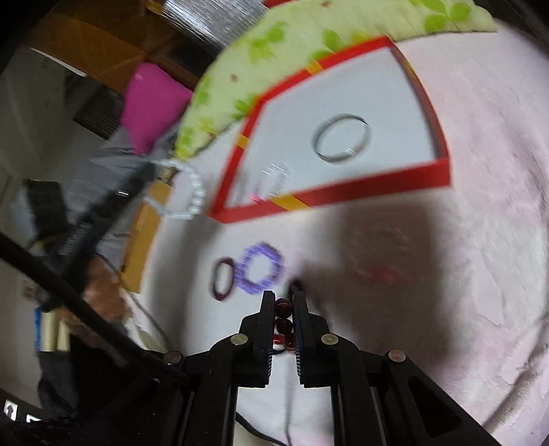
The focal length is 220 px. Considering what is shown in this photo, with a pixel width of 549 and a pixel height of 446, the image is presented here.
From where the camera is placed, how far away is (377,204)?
15.5 cm

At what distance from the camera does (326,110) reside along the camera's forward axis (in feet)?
0.80

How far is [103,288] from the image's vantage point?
0.16 metres

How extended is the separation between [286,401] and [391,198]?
0.18 m

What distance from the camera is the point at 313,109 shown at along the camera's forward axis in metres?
0.26

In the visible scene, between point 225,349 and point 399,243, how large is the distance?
0.412 feet

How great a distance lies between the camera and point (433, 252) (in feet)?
0.37

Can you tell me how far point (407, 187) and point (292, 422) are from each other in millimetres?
204

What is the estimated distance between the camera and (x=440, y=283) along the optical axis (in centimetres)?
10.1

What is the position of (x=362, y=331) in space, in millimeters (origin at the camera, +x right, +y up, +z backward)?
(58, -71, -123)

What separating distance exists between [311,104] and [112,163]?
0.94m

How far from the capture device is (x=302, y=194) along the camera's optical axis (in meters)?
0.18

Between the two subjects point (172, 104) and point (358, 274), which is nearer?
point (358, 274)

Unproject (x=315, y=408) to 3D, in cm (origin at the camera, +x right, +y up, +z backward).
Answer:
(3.0, -13.7, -11.6)

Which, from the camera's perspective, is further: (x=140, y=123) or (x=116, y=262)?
(x=140, y=123)

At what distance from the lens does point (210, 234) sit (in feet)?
1.05

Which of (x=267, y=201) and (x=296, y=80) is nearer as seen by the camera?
(x=267, y=201)
